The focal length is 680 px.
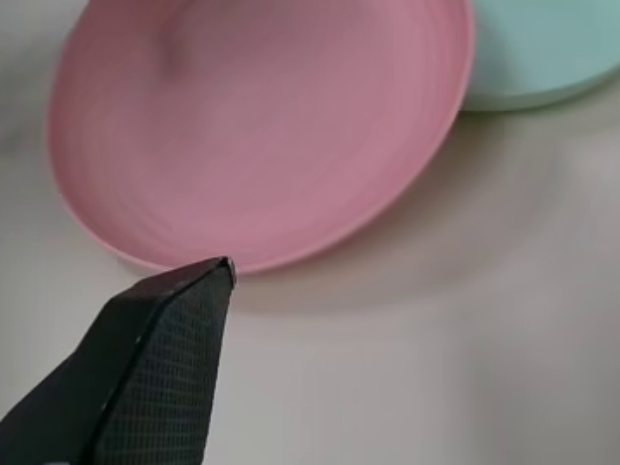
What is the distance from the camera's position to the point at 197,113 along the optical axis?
312 millimetres

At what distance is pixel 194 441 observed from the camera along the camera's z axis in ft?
0.28

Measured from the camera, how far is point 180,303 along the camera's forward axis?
3.23 inches

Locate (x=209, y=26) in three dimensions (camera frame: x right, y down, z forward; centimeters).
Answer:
(-4.7, -9.8, 32.9)

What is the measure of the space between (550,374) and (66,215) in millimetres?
205

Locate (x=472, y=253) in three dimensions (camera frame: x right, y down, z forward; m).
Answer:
(0.062, 0.008, 0.254)

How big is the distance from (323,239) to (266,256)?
2.2cm

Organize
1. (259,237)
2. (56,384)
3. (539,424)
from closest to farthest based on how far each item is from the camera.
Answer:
(56,384) → (539,424) → (259,237)

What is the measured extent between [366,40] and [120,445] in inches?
10.42

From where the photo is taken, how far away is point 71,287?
0.899 ft

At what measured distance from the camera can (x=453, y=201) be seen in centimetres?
27.2

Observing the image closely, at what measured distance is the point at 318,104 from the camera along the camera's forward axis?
300 millimetres

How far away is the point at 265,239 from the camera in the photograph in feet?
0.88

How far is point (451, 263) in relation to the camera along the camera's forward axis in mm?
252

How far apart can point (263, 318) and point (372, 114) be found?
0.325ft

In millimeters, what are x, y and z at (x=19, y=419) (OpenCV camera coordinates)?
(-27, 17, 66)

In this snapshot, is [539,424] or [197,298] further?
[539,424]

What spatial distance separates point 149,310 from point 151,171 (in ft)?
0.74

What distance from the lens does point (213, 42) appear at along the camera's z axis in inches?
12.85

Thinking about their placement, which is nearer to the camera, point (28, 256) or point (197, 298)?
point (197, 298)

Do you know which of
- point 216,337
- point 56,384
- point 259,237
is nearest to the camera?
point 56,384

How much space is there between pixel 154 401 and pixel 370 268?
0.19 m

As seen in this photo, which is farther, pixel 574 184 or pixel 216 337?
pixel 574 184
